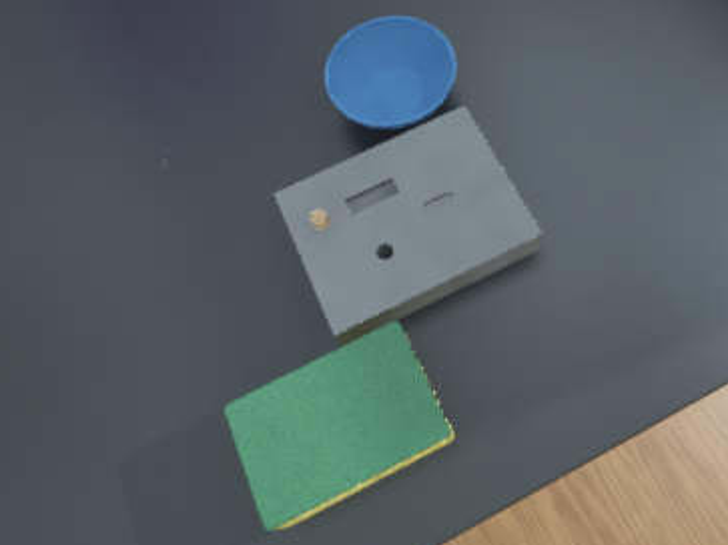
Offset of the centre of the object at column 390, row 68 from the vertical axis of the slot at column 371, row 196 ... 93 mm
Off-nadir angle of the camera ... 21°
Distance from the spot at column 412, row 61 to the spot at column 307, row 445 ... 266 mm
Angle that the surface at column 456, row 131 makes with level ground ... 0°
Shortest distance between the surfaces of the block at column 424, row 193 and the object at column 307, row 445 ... 9 mm
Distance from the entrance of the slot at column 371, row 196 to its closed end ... 6 mm
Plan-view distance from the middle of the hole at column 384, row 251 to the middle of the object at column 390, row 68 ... 129 mm
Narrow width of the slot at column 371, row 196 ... 12 mm
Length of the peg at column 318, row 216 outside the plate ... 8 mm
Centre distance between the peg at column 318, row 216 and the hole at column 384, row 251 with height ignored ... 44 mm
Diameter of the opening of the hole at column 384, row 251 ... 10 mm
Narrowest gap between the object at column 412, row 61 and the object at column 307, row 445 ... 129 mm
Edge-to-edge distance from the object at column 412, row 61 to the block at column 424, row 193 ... 5 mm
